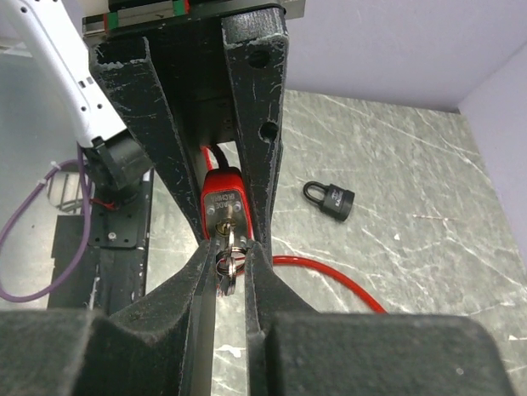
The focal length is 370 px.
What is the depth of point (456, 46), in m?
0.734
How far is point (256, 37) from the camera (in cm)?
11.9
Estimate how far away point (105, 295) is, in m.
0.506
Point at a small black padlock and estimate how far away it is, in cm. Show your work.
Position in the image: (336, 202)
Endpoints: (304, 190), (351, 208)
Apparent size = √((351 − 304)² + (208 − 190)²) = 50 px
True size ≈ 8.6 cm
Distance from the camera = focal length × true size / apparent size = 370 × 8.6 / 50 = 63.6 cm
